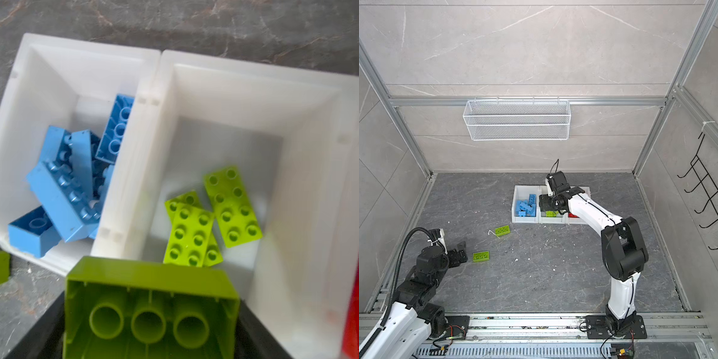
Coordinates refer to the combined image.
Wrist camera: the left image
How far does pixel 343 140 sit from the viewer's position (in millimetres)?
131

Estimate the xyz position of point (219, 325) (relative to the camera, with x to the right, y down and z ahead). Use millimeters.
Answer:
(14, 51, 82)

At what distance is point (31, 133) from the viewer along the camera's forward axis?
0.17m

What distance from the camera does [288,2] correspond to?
230mm

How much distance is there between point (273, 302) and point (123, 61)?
0.19m

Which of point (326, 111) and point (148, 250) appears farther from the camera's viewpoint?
point (148, 250)

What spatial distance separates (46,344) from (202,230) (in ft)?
0.43

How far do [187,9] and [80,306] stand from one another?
0.914 ft

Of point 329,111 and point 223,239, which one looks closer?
point 329,111

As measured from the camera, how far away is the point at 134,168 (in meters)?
0.14

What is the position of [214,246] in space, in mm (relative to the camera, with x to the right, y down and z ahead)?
(28, 55, 188)

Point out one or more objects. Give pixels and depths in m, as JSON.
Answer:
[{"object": "held brick", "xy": [150, 310], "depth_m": 0.073}, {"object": "green bricks", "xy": [209, 217], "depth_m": 0.176}]

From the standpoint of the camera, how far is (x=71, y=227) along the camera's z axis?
149 mm

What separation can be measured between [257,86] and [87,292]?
0.14m

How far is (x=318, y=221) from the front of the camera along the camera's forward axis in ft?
0.41

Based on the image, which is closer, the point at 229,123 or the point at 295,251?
the point at 295,251

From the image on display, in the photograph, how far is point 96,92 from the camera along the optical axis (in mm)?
208

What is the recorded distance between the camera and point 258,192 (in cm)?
20.2
